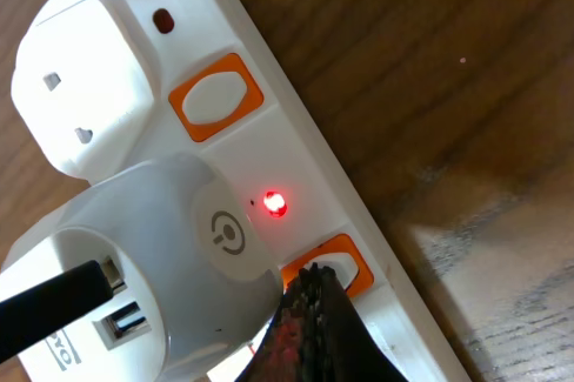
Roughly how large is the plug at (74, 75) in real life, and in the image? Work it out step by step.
Physical size ≈ 4.6 cm
Edges: (42, 21), (125, 159)
Size in pixels = √((125 − 42)² + (159 − 21)²) = 161 px
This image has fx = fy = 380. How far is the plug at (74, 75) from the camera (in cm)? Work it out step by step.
Depth = focal length × physical size ÷ size in pixels = 380 × 4.6 ÷ 161 = 10.9 cm
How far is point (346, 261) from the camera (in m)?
0.100
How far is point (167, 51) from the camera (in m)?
0.099
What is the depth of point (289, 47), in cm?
11.4
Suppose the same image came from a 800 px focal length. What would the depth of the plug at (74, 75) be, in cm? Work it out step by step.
Depth = focal length × physical size ÷ size in pixels = 800 × 4.6 ÷ 161 = 22.9 cm
